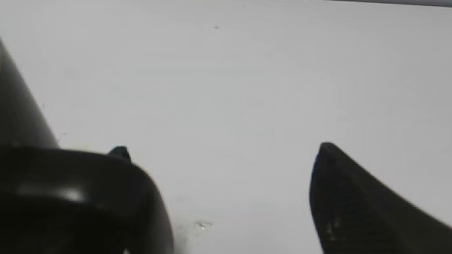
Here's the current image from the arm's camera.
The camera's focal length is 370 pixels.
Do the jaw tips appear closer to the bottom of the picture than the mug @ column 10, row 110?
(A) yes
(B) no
(A) yes
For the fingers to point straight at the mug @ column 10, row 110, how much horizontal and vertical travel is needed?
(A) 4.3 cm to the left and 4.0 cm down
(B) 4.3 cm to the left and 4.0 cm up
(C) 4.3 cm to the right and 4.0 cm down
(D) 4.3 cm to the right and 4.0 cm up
(B) 4.3 cm to the left and 4.0 cm up
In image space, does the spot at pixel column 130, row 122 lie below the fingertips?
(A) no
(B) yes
(A) no
